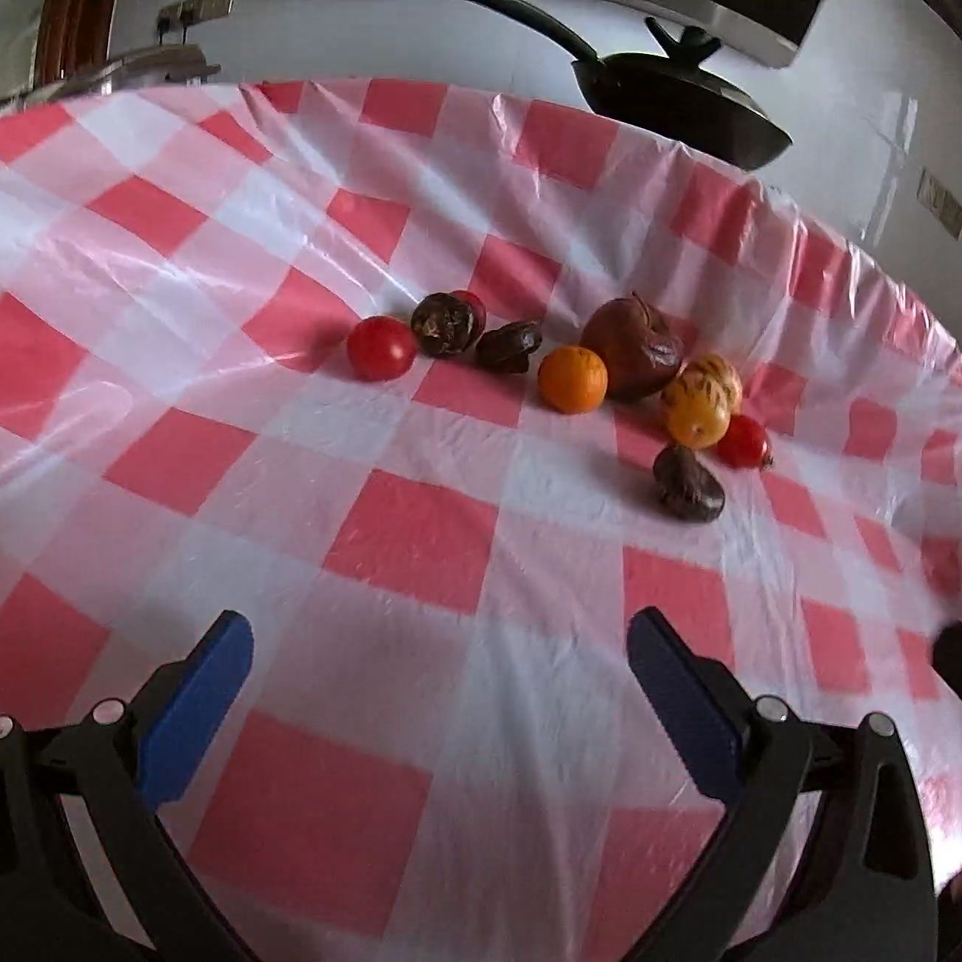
Input: To swap the places of the wrinkled brown-black fruit seen at <688, 485> and the bright red tomato seen at <381, 348>, which way in the image must the wrinkled brown-black fruit seen at <688, 485> move, left or right?
Output: Left.
Input: To reach the wrinkled brown-black fruit seen at <688, 485> from the image centre, should the gripper move away from or towards the image's right edge?
Output: Towards.
